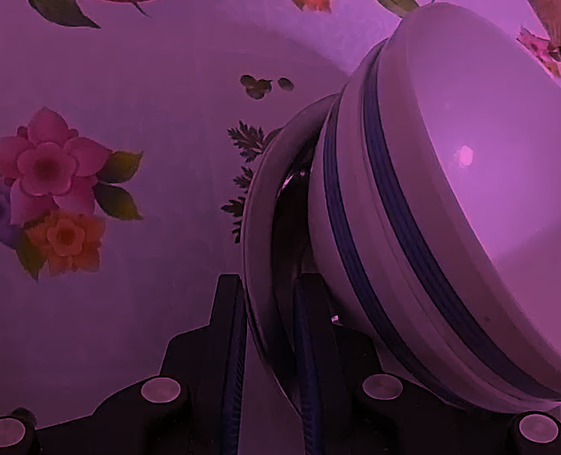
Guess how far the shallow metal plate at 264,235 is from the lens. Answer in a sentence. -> The shallow metal plate at 264,235 lies at roughly 0.126 m from the camera.
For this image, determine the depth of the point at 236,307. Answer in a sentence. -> In camera coordinates, the point at 236,307 has a depth of 0.108 m.
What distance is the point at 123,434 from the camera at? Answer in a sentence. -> The image puts the point at 123,434 at a depth of 0.070 m.
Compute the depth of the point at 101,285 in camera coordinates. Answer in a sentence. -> The camera is separated from the point at 101,285 by 0.146 m.
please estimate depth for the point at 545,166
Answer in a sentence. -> The estimated depth of the point at 545,166 from the camera is 0.150 m.
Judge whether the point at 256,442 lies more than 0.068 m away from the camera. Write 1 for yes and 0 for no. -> 1
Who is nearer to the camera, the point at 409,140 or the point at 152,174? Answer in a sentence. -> Of the point at 409,140 and the point at 152,174, the lower depth value goes to the point at 409,140.
